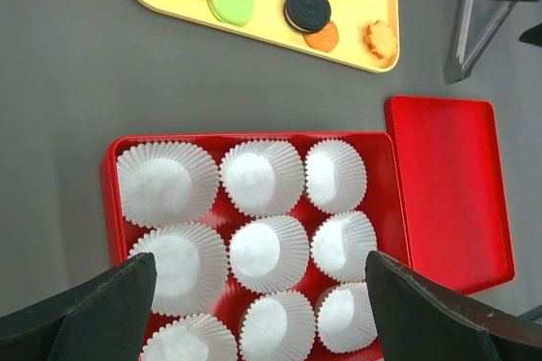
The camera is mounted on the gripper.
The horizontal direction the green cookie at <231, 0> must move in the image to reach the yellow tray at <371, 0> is right.
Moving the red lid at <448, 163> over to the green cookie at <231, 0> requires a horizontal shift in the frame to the left.
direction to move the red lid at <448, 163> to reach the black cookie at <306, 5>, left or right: left
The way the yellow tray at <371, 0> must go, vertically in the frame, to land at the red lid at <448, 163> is down.
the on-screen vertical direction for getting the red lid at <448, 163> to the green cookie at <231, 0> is up
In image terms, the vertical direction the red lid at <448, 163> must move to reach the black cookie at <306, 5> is up.
